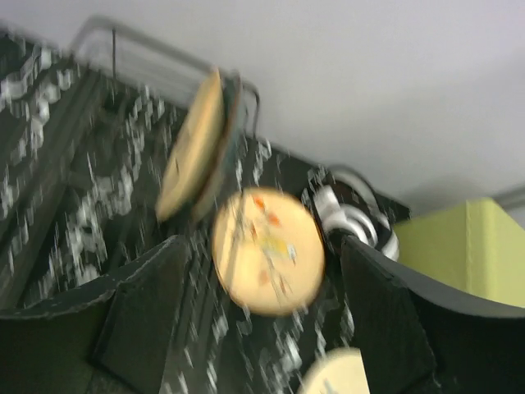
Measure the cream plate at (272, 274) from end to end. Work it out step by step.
Physical size ~ 20.6 cm
Opposite edges: (268, 189), (268, 314)
Size in pixels = 314 - 189 = 125 px
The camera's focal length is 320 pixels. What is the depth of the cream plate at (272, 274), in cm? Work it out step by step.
Distance = focal length * physical size / size in pixels = 320 * 20.6 / 125 = 52.7 cm
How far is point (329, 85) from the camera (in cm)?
46.5
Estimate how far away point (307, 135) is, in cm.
57.8
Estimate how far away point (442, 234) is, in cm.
56.0
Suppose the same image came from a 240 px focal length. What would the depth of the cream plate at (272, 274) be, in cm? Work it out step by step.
Distance = focal length * physical size / size in pixels = 240 * 20.6 / 125 = 39.6 cm
